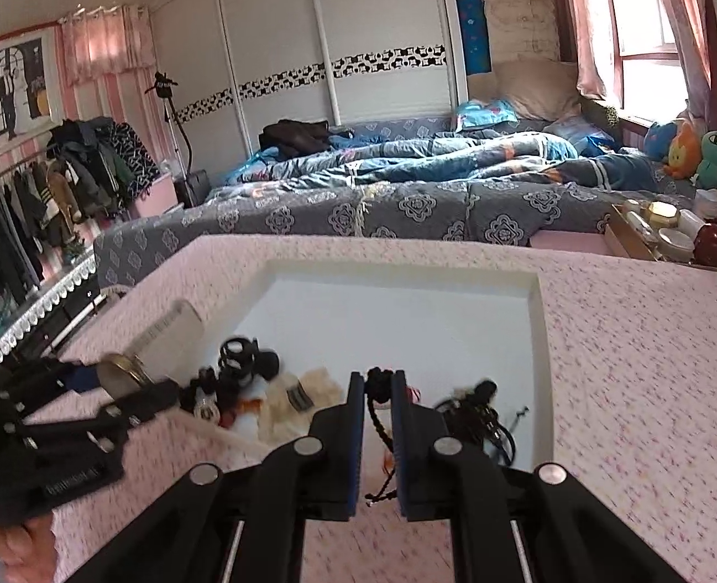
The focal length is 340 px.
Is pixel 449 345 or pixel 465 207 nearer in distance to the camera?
pixel 449 345

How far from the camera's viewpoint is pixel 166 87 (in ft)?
7.26

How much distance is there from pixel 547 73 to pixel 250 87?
8.087 feet

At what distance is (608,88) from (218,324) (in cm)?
223.7

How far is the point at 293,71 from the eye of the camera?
2.42 m

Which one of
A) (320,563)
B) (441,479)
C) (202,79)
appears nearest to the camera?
(441,479)

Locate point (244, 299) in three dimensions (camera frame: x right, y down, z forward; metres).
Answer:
(-0.139, 0.010, 0.398)

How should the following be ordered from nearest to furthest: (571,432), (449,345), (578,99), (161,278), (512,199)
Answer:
1. (571,432)
2. (449,345)
3. (161,278)
4. (512,199)
5. (578,99)

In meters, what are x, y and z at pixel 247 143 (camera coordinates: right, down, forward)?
(-1.072, -1.411, 2.926)

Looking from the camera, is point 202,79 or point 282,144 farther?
point 202,79

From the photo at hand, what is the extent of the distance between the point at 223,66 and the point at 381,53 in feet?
4.98

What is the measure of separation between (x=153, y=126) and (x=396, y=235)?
3483 mm

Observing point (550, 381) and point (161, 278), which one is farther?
point (161, 278)

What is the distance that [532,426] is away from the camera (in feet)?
0.72

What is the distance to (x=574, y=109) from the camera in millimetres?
1688

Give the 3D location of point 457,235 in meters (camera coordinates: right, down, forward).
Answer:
(0.212, -0.121, 0.705)

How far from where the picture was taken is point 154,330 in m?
0.19

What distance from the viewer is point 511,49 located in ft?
6.20

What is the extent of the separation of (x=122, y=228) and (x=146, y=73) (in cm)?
276.4

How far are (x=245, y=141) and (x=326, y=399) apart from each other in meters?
3.24

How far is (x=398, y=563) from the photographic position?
161mm

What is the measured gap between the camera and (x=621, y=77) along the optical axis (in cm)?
134.2

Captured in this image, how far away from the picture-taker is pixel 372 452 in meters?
0.21
